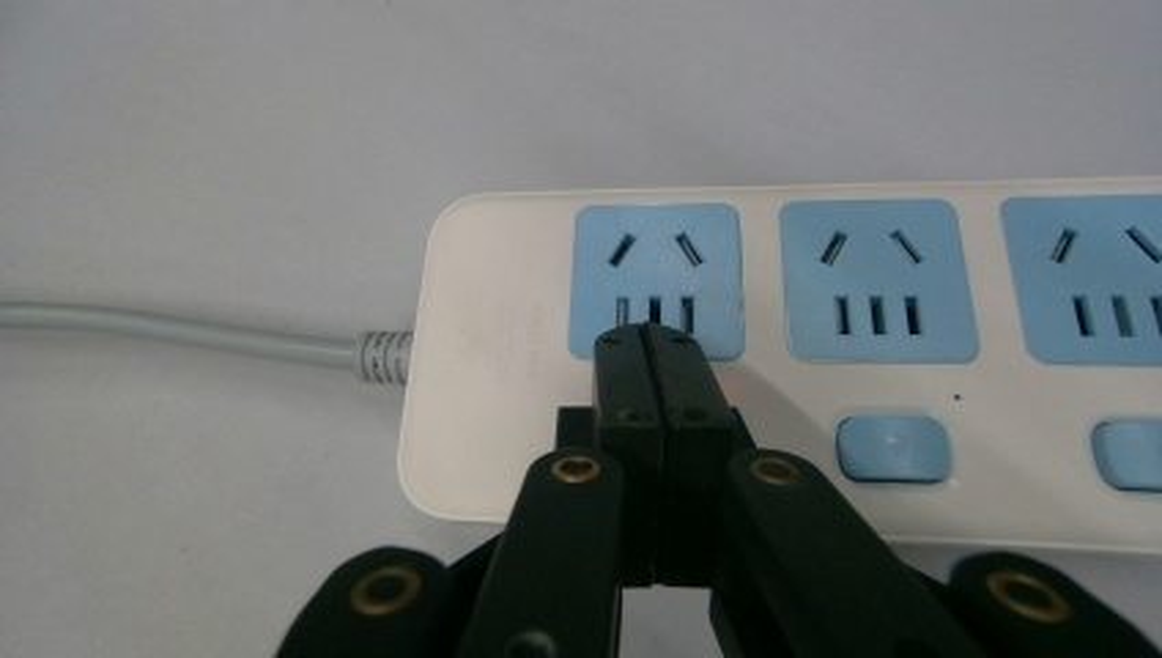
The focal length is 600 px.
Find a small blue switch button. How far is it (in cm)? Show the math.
Position in the image: (894, 445)
Endpoints: (839, 449), (949, 449)
Apparent size = 949 − 839 = 110 px
Physical size ≈ 1.8 cm
Depth = focal length × physical size / apparent size = 600 × 1.8 / 110 = 9.8 cm
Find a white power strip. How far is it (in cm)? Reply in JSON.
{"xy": [1023, 494], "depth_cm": 9.8}
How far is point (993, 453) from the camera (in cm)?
10.1
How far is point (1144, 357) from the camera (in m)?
0.10
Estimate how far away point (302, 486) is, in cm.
14.4
